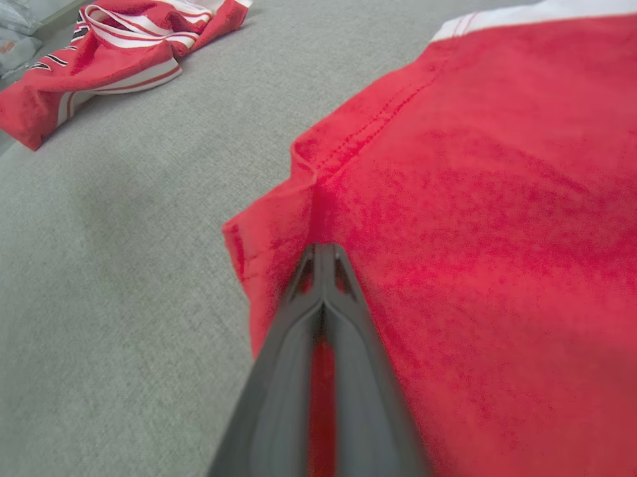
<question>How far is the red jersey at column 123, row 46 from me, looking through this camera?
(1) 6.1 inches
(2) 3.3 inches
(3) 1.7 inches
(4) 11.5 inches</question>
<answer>4</answer>
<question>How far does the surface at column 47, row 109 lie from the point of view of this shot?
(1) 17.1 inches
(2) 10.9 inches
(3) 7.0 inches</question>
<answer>2</answer>
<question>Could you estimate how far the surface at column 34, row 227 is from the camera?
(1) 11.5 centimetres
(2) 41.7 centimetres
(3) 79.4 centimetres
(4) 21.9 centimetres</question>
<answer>4</answer>
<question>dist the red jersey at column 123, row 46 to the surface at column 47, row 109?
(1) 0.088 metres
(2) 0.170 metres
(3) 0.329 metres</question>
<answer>1</answer>
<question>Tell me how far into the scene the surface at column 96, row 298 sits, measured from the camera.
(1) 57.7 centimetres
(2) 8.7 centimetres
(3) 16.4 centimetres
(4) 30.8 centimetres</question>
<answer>3</answer>
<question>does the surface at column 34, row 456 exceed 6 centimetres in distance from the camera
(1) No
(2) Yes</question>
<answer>2</answer>
